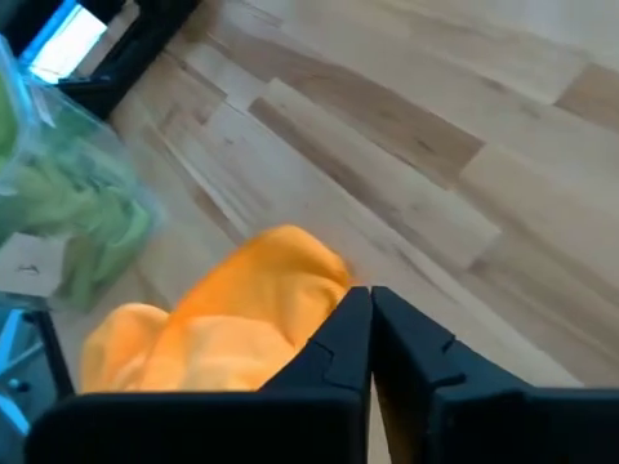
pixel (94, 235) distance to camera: 40.6 centimetres
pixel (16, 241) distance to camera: 35.2 centimetres
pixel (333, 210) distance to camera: 33.5 centimetres
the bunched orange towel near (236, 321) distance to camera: 31.6 centimetres
